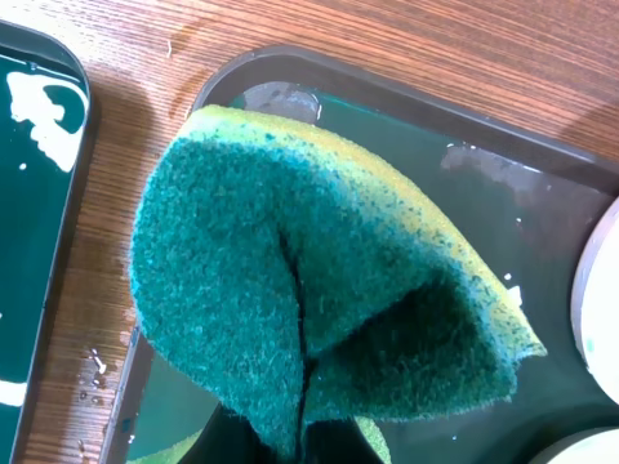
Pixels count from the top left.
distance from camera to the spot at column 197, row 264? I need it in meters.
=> About 0.065m
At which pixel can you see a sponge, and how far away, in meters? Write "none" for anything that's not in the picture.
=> column 311, row 270, 0.066m
